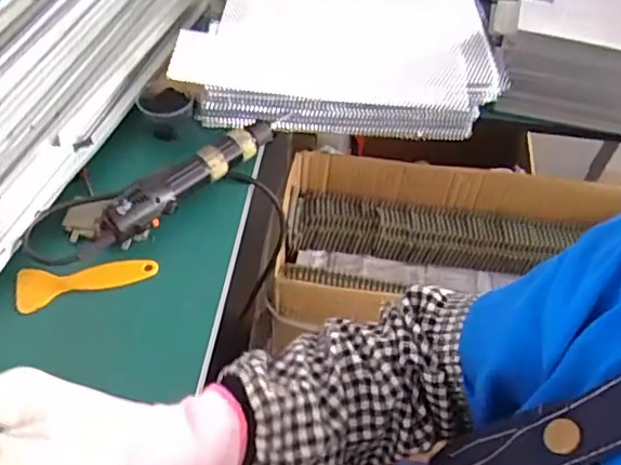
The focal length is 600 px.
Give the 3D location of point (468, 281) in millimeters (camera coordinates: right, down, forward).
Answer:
(239, 74, 903)

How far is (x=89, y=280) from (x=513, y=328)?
1.335ft

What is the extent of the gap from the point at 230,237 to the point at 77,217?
16.7 centimetres

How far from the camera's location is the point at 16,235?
570 mm

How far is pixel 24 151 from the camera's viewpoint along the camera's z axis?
2.035 ft

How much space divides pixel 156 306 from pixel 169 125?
21.2 cm

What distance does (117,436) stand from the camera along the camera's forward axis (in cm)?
28.1

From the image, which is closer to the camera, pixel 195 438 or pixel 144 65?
pixel 195 438

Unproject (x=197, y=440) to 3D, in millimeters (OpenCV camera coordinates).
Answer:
(-57, 105, 303)

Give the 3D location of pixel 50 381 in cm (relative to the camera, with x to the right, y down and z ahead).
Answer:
(-12.3, 7.1, 28.4)

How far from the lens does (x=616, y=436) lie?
0.24 meters

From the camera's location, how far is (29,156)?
601mm

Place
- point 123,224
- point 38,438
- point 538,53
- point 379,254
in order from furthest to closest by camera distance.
1. point 379,254
2. point 538,53
3. point 123,224
4. point 38,438

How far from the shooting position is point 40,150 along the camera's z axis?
0.61 metres

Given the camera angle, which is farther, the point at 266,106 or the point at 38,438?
the point at 266,106

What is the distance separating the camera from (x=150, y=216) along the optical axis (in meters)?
0.60

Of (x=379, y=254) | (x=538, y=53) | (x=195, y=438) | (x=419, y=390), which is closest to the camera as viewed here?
(x=195, y=438)

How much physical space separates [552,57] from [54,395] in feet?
2.05

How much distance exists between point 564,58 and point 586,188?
0.750 ft

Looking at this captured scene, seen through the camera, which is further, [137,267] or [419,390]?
[137,267]

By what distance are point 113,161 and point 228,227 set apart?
0.521 feet

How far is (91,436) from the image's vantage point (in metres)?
0.27

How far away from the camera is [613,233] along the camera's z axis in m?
0.29
